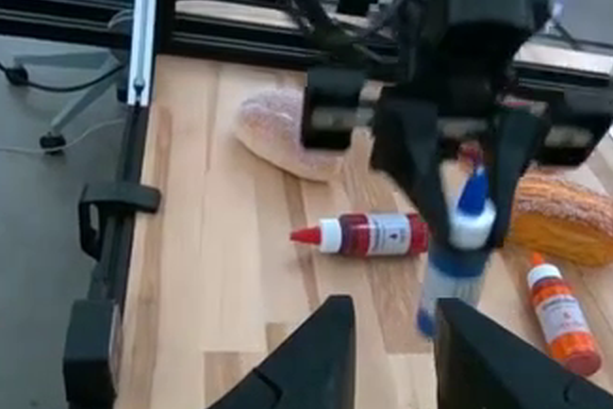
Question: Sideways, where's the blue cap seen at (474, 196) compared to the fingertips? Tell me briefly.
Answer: About 5.8 cm to the right, I think.

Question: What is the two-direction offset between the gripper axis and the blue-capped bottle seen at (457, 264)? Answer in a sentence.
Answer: Move the gripper 5.1 cm to the right and 7.9 cm down.

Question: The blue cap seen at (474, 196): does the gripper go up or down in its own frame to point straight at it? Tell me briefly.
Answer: Move down.

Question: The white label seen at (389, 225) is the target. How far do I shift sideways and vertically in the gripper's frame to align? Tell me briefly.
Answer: Shift 3.1 cm to the right and 12.8 cm down.

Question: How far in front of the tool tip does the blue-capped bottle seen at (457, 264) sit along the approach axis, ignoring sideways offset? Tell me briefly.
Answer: Approximately 19.4 cm.

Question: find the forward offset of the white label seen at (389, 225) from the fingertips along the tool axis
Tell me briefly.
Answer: 37.7 cm forward.

